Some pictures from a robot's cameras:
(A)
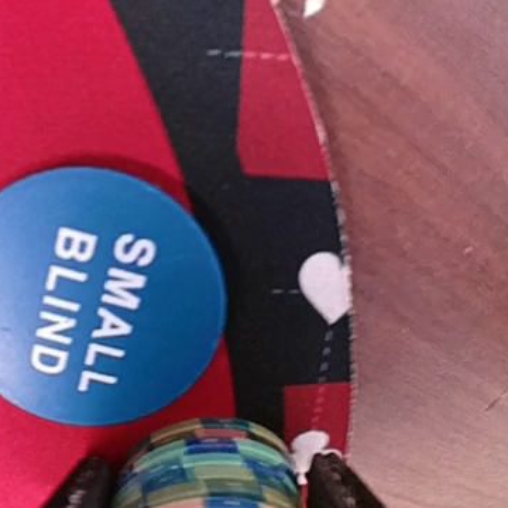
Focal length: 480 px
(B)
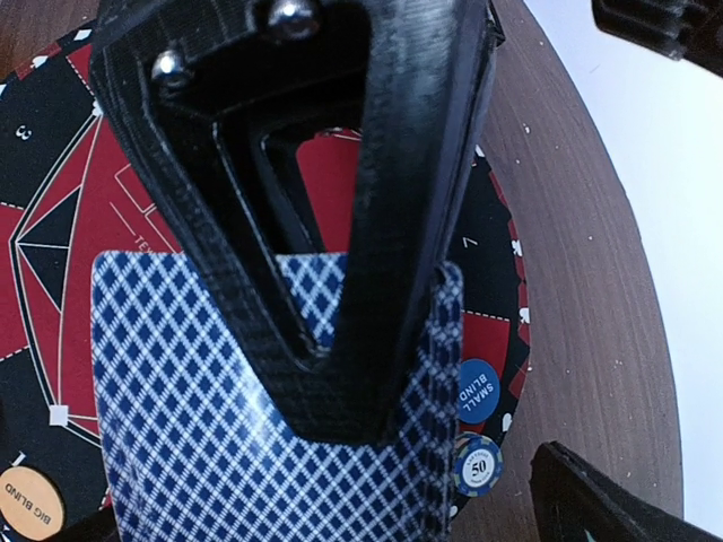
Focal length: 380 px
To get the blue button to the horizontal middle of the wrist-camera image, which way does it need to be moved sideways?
left

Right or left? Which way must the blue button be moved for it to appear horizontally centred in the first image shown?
right

